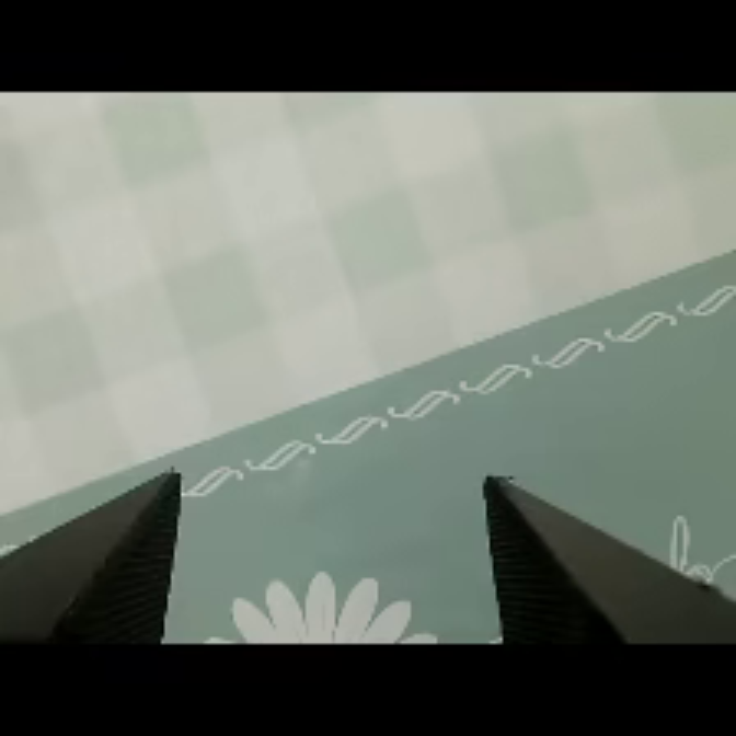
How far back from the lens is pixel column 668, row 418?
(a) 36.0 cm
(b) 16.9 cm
a
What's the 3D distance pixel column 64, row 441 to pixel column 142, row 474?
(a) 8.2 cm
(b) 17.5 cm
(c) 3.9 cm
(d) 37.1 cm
c
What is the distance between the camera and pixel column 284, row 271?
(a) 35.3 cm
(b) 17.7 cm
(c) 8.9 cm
a
